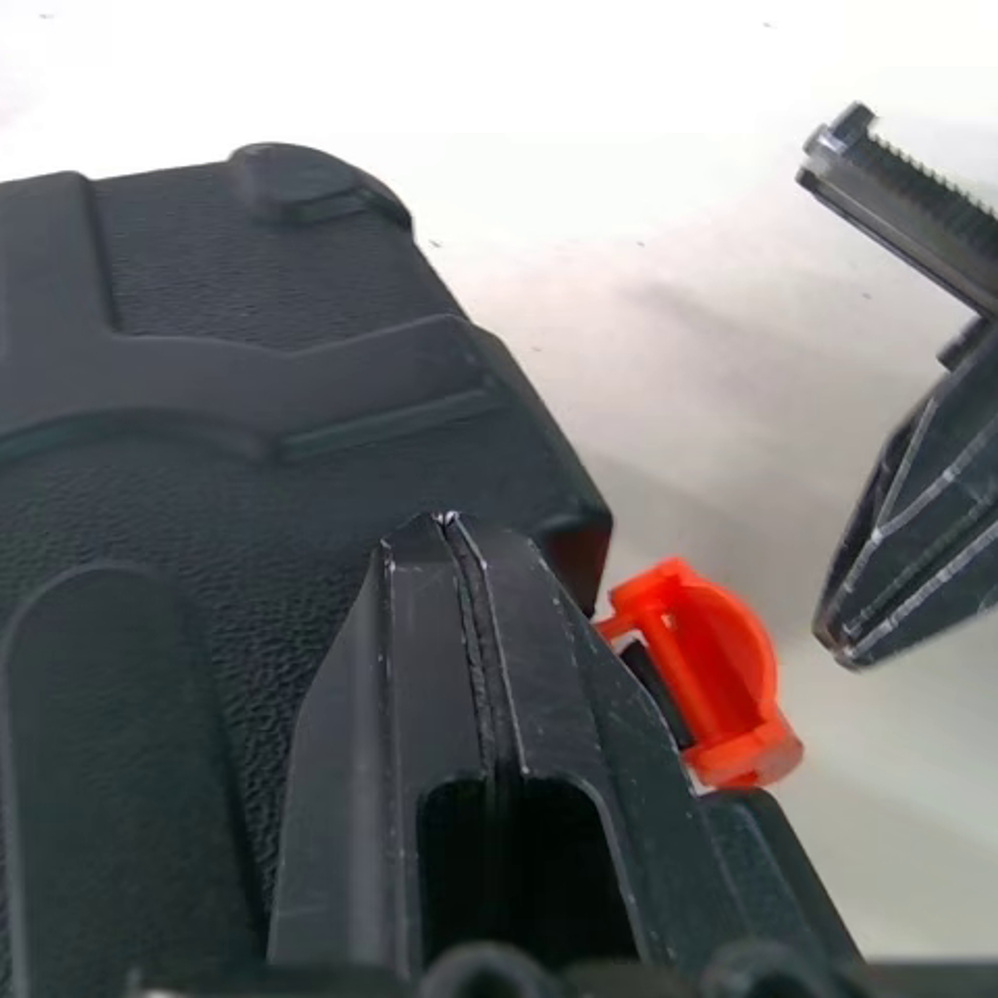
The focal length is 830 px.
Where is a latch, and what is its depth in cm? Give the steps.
Location: (701, 676)
Endpoints: (644, 573), (779, 778)
Size in the image = √((779 − 644)² + (778 − 573)²) = 245 px
True size ≈ 3.2 cm
Distance = focal length × true size ÷ size in the image = 830 × 3.2 ÷ 245 = 10.8 cm
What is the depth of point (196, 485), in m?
0.102
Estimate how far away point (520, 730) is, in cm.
6.1
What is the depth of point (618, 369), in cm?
21.0
